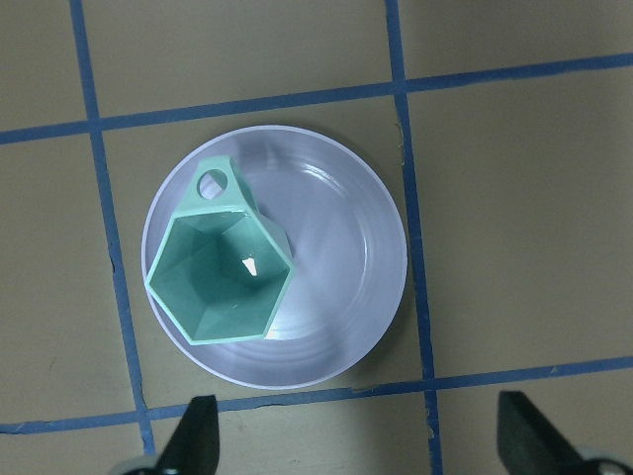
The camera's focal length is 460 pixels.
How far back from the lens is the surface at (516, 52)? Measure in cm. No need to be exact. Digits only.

35

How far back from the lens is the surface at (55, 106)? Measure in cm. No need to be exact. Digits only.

36

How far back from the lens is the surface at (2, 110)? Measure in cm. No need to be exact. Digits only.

36

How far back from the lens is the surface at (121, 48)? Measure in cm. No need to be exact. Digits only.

36

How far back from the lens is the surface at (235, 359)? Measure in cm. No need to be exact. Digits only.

37

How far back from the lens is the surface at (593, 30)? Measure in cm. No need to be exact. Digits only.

35

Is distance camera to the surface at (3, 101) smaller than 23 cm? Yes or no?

No

